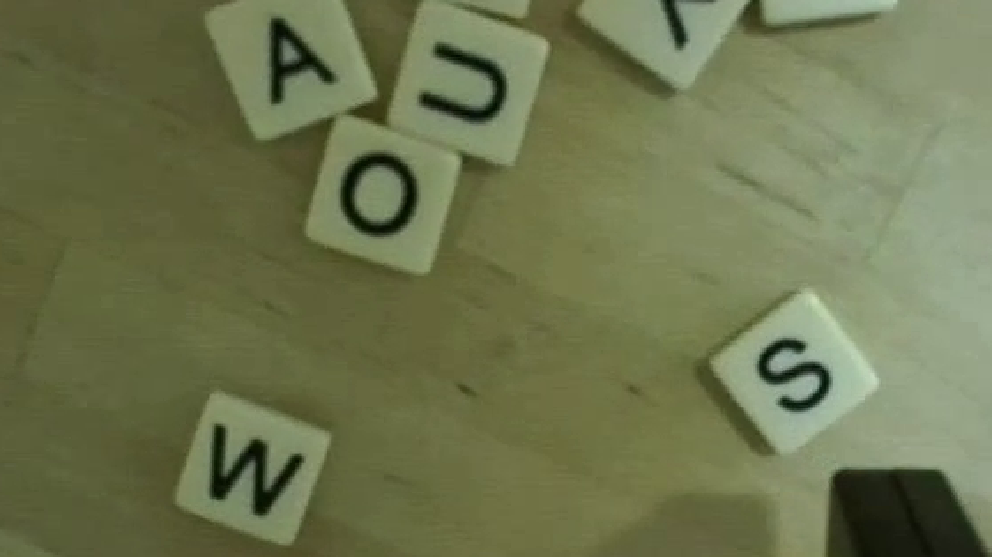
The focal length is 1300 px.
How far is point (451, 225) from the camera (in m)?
0.190
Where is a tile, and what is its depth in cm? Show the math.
Pixel: (469, 82)
Opposite edges: (403, 61), (533, 104)
Size in the image = √((533 − 403)² + (104 − 61)²) = 137 px
True size ≈ 1.9 cm
Distance from the camera = focal length × true size ÷ size in the image = 1300 × 1.9 ÷ 137 = 18.0 cm
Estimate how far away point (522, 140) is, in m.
0.187
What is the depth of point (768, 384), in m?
0.194
